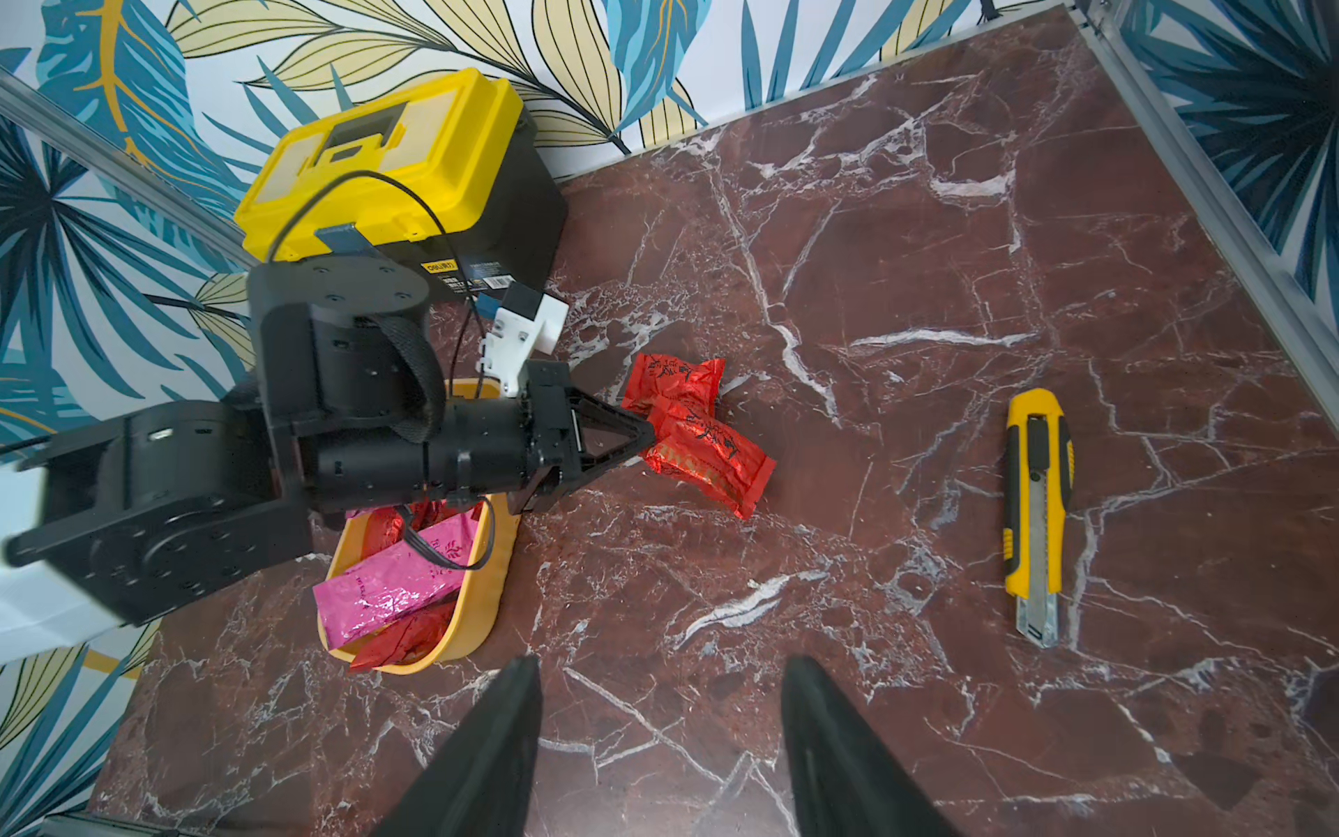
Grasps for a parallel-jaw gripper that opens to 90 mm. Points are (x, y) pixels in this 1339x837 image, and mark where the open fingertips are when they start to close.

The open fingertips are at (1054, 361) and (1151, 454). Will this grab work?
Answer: No

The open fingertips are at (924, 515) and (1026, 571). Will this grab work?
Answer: No

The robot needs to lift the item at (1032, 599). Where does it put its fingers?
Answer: [[983, 501], [1084, 519]]

